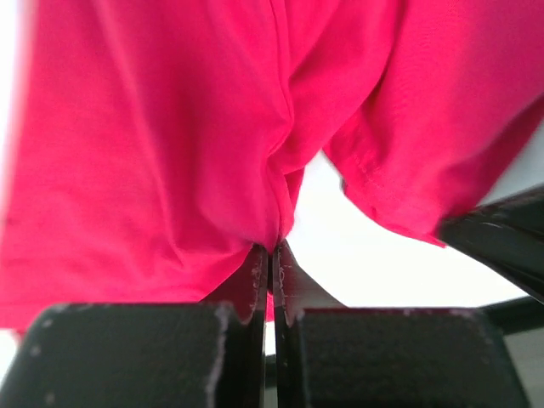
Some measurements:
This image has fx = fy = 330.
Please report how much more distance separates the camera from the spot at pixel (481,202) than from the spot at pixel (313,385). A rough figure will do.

15 cm

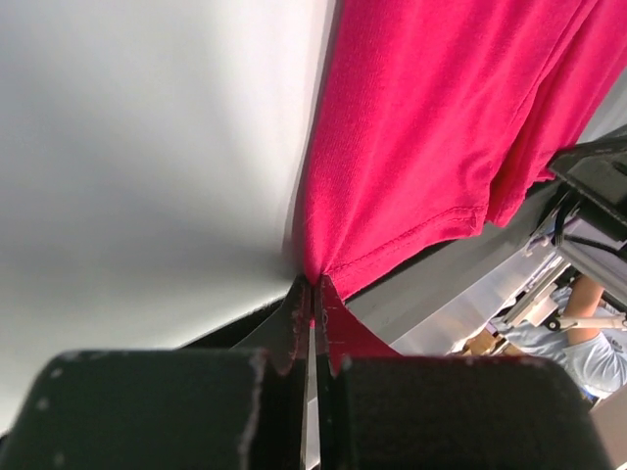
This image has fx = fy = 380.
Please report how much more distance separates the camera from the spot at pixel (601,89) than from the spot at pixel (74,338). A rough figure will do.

14 cm

